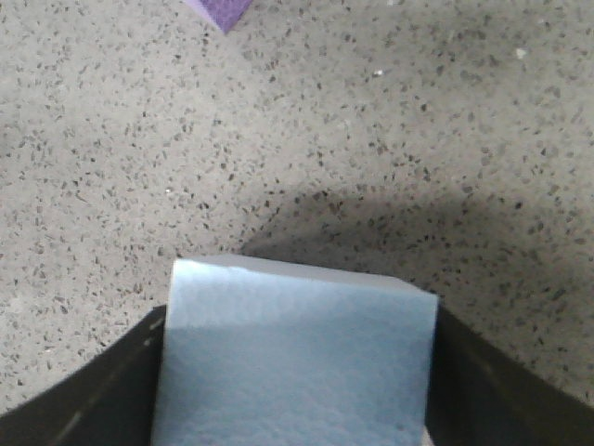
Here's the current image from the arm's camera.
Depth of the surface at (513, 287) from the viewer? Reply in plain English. Its depth is about 15.5cm.
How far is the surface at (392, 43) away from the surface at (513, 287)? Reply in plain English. About 9.4cm apart.
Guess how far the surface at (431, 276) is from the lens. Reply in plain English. Around 15.9cm.
